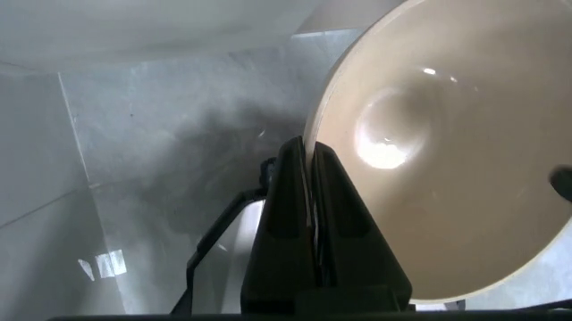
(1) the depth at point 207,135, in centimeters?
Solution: ~61.9 centimeters.
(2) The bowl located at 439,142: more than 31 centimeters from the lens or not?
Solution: No.
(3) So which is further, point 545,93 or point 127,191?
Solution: Point 127,191.
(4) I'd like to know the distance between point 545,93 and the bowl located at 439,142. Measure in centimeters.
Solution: ~5.9 centimeters.
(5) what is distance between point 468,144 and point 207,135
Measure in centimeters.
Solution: ~51.8 centimeters.
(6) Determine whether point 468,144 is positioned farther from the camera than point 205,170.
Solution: No.
